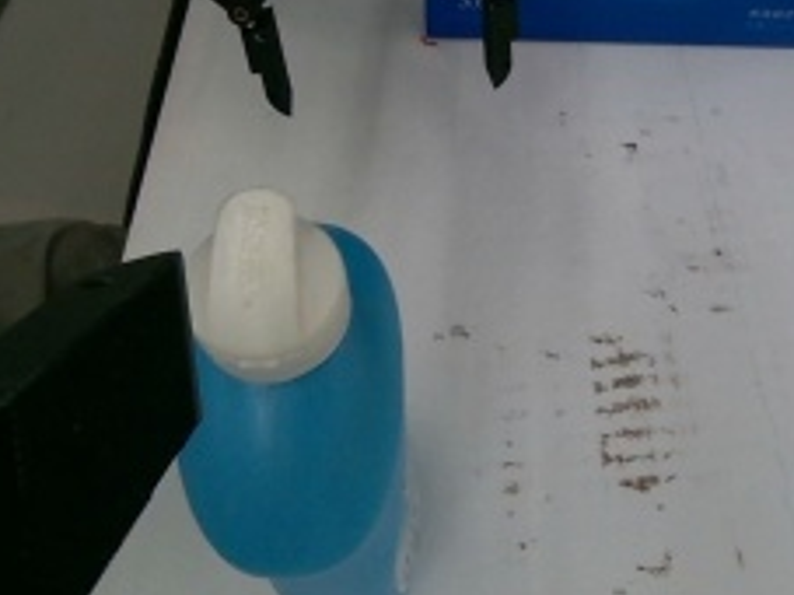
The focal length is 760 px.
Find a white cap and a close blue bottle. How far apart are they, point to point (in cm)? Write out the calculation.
White cap: pixel (264, 271), depth ≈ 14.4 cm
Close blue bottle: pixel (295, 446), depth ≈ 15.8 cm
Difference across the image ≈ 3.7 cm
Depth difference = 15.8 − 14.4 = 1.4 cm
Distance = √(difference across the image² + depth difference²) = √(3.7² + 1.4²) = 4.0 cm
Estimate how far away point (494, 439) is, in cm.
33.0
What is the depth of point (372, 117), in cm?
42.2
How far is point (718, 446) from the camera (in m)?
0.331
